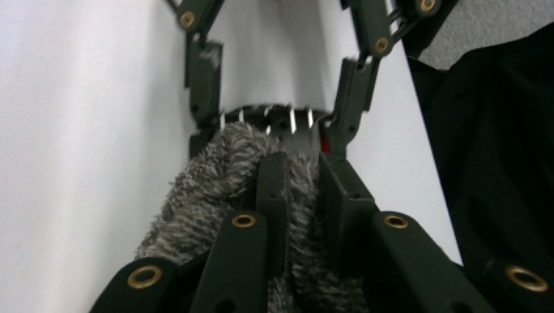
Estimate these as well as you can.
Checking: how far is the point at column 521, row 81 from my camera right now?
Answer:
10.2 in
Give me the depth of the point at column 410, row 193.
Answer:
6.4 in
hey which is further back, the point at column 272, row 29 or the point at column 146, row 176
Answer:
the point at column 272, row 29
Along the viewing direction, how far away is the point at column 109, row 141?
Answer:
6.0 in
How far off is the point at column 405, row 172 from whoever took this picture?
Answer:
6.5 in
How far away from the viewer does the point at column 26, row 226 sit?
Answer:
5.3 in
